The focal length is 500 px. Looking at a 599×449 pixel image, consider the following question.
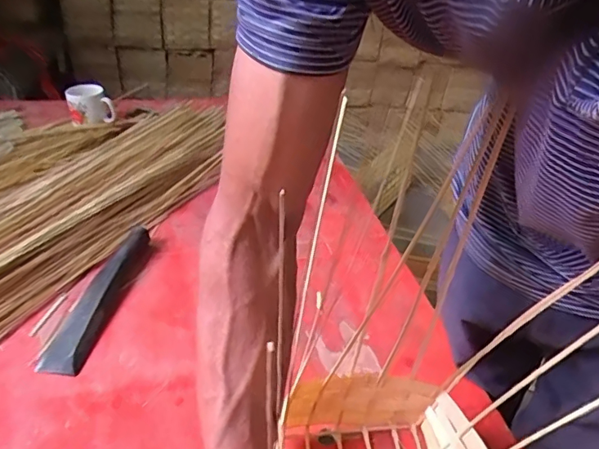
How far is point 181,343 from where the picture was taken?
2.233ft

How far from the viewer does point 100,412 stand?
1.908ft

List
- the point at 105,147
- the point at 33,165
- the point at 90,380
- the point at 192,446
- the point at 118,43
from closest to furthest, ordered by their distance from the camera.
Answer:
1. the point at 192,446
2. the point at 90,380
3. the point at 33,165
4. the point at 105,147
5. the point at 118,43

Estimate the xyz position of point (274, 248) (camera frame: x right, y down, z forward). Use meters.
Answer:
(-0.019, 0.018, 0.379)

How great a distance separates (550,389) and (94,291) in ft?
1.926

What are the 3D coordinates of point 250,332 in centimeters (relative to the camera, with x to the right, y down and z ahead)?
(-3.5, 7.7, 35.9)

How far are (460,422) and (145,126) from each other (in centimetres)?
87.4

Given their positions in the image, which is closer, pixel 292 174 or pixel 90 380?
pixel 292 174

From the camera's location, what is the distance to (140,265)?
77.5 cm

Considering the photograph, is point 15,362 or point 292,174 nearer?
point 292,174

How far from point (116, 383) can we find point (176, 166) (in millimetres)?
507

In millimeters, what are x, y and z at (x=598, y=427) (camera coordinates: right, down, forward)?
(284, 193, 477)

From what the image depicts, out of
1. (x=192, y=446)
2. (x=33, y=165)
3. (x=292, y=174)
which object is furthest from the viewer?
(x=33, y=165)

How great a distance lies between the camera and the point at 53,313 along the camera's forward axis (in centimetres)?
68.8

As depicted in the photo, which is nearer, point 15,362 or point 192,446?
point 192,446

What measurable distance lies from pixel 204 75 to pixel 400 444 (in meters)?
1.708

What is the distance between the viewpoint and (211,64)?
2.007 m

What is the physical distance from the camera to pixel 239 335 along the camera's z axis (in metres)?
0.355

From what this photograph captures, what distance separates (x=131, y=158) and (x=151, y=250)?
25.5 centimetres

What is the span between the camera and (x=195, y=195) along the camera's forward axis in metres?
0.966

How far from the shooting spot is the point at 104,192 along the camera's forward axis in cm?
88.8

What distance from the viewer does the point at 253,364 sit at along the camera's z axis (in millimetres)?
354

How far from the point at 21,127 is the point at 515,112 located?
1063 mm
